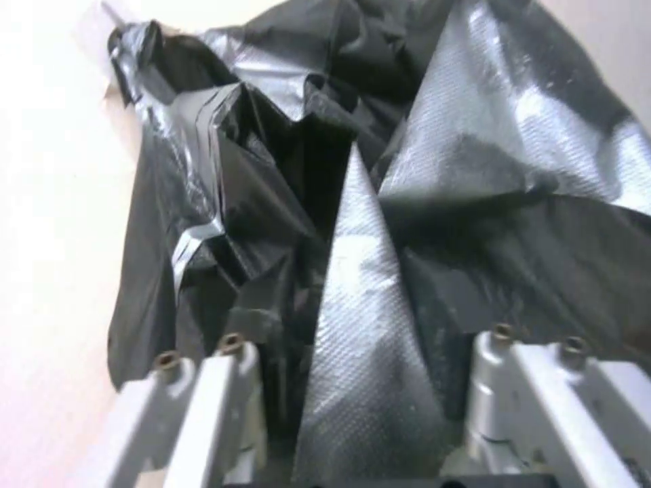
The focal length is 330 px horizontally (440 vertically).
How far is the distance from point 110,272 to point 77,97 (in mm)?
104

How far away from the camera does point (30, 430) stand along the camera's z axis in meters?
0.193

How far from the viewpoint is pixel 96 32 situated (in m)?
0.237

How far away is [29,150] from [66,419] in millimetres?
142

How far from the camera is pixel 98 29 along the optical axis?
0.237 metres

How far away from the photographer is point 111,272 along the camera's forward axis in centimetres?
22.0

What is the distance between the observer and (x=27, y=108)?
0.235 m

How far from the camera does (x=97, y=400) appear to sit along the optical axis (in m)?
0.202

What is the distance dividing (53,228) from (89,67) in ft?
0.308

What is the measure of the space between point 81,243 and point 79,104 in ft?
0.262

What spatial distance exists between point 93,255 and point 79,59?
4.50 inches

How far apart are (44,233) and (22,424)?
0.295ft

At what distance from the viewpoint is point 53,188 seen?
0.226 metres

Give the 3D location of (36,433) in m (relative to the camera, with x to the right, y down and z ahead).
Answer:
(-0.170, 0.082, 0.193)

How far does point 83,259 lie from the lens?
21.9 centimetres

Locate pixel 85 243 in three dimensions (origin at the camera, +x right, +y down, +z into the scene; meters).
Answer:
(-0.162, -0.002, 0.222)

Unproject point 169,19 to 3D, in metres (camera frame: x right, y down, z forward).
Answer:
(-0.123, -0.136, 0.260)

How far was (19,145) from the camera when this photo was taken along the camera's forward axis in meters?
0.230
